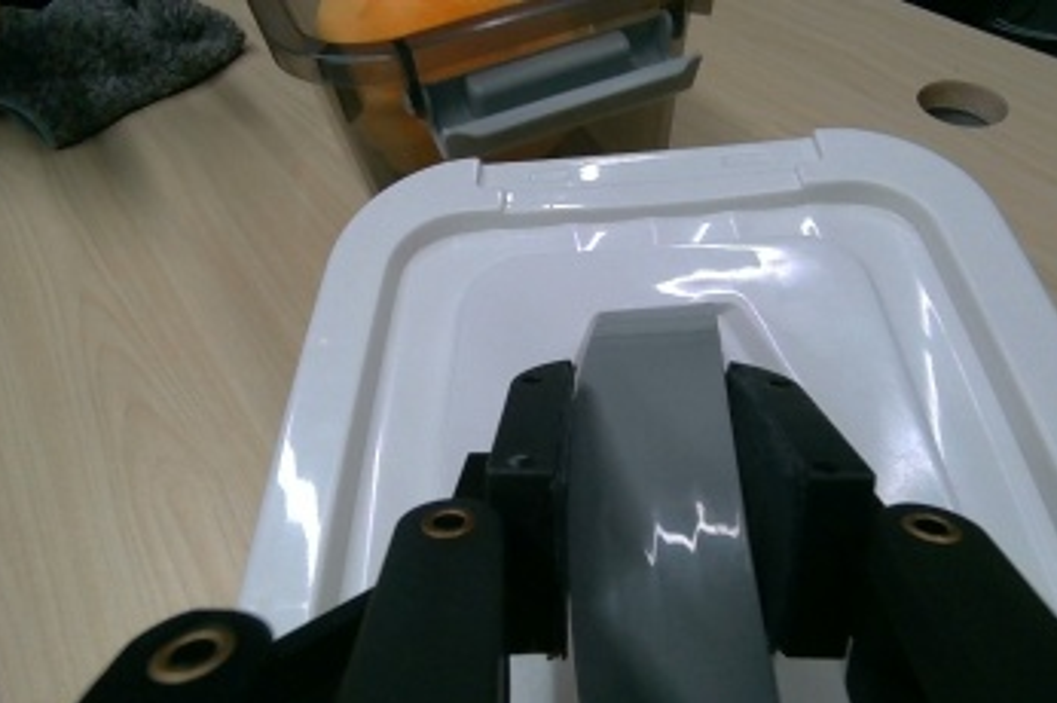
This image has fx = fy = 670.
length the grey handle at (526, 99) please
Somewhere around 8.7 cm.

